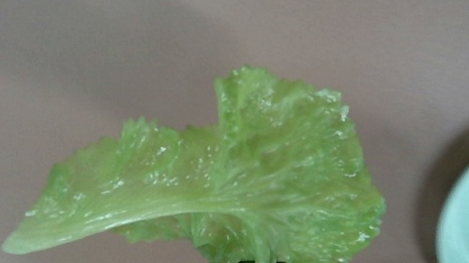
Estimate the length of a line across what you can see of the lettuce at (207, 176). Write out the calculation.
Physical size ≈ 11.7 cm
Edge pixels: (83, 149), (382, 216)
Size in pixels = √((382 − 83)² + (216 − 149)²) = 306 px
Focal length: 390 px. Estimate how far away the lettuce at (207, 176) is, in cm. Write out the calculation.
Depth = focal length × physical size ÷ size in pixels = 390 × 11.7 ÷ 306 = 14.9 cm
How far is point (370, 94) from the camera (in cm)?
31.3
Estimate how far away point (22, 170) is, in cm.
33.9
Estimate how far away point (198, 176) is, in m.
0.139
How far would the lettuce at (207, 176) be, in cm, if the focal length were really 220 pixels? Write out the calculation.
Depth = focal length × physical size ÷ size in pixels = 220 × 11.7 ÷ 306 = 8.4 cm
